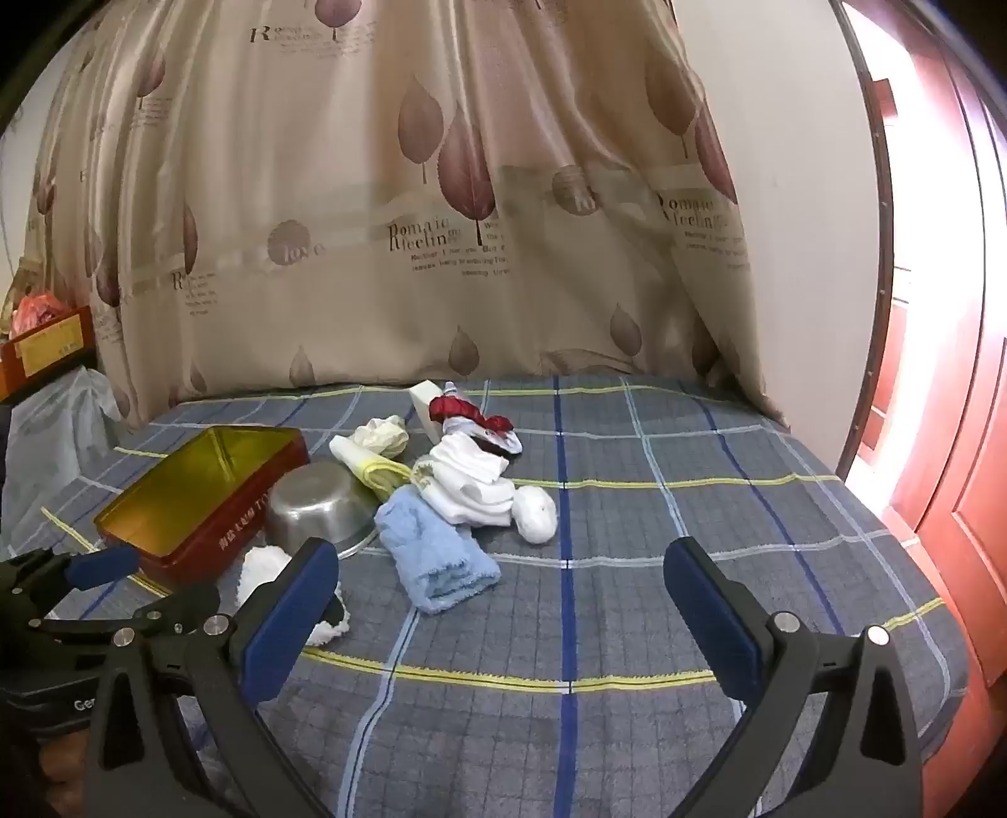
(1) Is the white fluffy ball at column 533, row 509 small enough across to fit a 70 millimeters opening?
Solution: yes
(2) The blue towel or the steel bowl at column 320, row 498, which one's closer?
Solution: the blue towel
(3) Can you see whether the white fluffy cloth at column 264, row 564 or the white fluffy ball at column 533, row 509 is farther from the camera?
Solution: the white fluffy ball
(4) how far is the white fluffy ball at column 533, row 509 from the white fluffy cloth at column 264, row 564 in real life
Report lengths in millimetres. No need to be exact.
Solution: 204 millimeters
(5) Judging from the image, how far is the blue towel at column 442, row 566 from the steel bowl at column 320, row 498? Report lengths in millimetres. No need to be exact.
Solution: 134 millimeters
